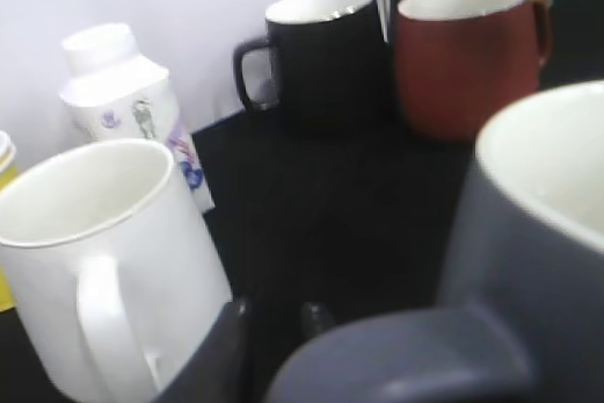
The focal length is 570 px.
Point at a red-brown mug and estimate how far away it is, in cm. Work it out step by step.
Pixel: (465, 52)
Opposite edges: (394, 59), (546, 59)
Size in the image = 546 - 394 = 152 px
Real size ~ 9.4 cm
Distance = focal length * real size / size in the image = 570 * 9.4 / 152 = 35.2 cm
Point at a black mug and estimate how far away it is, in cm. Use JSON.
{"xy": [337, 52], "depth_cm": 39.0}
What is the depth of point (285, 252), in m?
0.307
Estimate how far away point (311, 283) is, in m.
0.281
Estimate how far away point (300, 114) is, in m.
0.419
